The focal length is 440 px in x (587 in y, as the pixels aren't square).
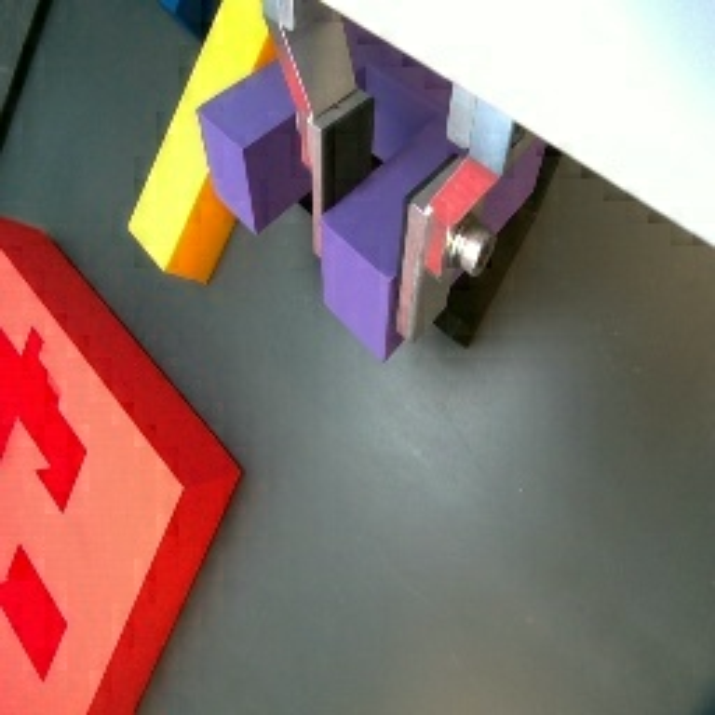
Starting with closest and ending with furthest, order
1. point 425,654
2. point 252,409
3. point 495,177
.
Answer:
point 495,177, point 425,654, point 252,409

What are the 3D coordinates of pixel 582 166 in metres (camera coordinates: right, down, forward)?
(0.110, -0.069, 0.204)

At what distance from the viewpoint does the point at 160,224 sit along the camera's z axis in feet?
0.82

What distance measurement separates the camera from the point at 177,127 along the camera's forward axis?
0.25 meters

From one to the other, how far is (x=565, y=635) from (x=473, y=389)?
0.09 m

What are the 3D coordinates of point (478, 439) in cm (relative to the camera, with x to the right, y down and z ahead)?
(6.4, 2.9, 21.7)

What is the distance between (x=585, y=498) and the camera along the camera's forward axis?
0.20m

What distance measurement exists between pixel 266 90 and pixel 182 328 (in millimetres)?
142

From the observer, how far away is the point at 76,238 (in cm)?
32.9

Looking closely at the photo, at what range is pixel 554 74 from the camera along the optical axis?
0.06 m

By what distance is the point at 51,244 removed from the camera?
0.33 m

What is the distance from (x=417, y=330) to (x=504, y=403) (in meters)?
0.09

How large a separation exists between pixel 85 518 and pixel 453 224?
23.4 cm

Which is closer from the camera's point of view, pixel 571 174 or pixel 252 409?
pixel 571 174

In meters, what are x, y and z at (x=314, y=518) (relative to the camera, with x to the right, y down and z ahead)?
(-0.020, 0.067, 0.248)

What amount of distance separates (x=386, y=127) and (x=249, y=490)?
172mm

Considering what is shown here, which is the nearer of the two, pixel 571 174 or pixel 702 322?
pixel 702 322

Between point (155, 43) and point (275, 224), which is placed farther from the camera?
point (155, 43)

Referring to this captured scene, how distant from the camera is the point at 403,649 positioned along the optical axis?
0.23 meters

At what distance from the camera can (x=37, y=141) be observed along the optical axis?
351mm

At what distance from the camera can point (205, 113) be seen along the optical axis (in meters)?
0.18

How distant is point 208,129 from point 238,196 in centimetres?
2.4

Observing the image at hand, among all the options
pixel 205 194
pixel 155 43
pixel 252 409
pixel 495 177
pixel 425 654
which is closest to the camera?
pixel 495 177
